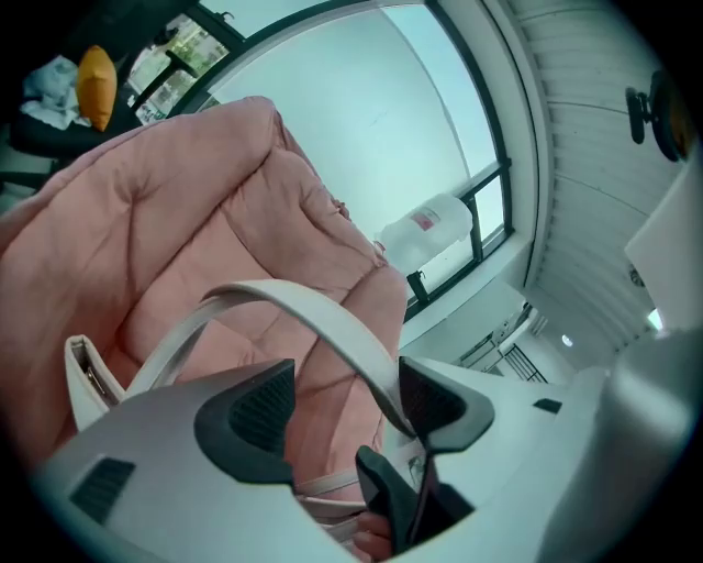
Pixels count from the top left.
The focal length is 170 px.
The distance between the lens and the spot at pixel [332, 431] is 0.249 m.
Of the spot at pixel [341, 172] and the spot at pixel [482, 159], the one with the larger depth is the spot at pixel [482, 159].
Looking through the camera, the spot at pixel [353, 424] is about 0.269 m away.
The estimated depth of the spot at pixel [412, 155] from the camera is 1.032 m.
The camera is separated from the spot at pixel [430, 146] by 1.013 m.
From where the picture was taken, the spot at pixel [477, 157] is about 1.143 m away.
